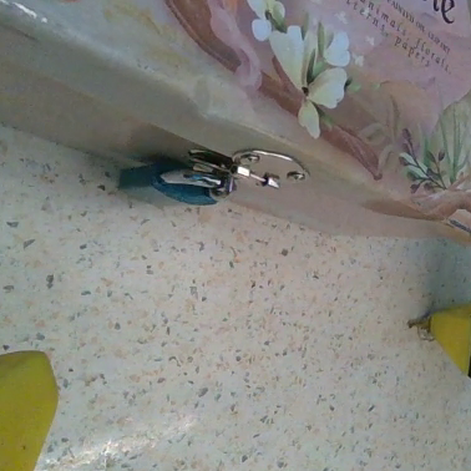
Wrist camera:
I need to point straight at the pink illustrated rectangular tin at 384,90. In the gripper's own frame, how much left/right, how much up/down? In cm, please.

Right 2.7 centimetres; up 3.7 centimetres

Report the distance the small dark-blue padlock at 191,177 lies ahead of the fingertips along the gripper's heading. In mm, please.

62 millimetres

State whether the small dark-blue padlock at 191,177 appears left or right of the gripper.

Left

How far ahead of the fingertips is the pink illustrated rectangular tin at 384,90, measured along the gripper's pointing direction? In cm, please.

7.5 centimetres

